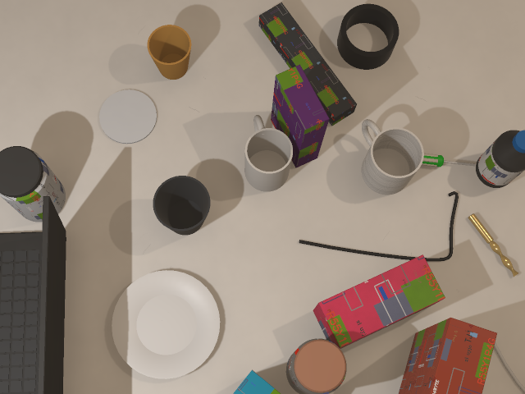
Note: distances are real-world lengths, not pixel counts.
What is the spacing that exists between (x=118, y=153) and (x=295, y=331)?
390 millimetres

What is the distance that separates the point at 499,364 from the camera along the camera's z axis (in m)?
1.153

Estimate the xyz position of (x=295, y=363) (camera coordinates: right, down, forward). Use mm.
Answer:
(43, 215, 1004)

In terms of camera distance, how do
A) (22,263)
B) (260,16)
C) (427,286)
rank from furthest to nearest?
(260,16), (22,263), (427,286)

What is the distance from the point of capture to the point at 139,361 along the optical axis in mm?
1128

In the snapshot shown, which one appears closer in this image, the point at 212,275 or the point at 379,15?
the point at 212,275

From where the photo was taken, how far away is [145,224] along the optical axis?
3.918 ft

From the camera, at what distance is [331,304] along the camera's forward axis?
108.0cm

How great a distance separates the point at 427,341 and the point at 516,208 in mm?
297

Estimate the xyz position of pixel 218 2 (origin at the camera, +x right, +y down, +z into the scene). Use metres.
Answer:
(-0.073, -0.324, 1.298)

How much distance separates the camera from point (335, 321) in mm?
1074

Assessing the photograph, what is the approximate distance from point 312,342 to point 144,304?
284mm

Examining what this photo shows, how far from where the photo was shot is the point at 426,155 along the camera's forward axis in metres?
1.217

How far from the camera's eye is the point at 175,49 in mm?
1256

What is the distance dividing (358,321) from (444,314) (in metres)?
0.171

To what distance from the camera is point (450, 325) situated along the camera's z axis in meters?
0.963

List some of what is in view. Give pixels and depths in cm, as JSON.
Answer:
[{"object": "jar", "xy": [28, 182], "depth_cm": 105.3}, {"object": "box", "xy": [299, 114], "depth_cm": 106.3}]

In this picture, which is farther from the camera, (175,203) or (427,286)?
(175,203)
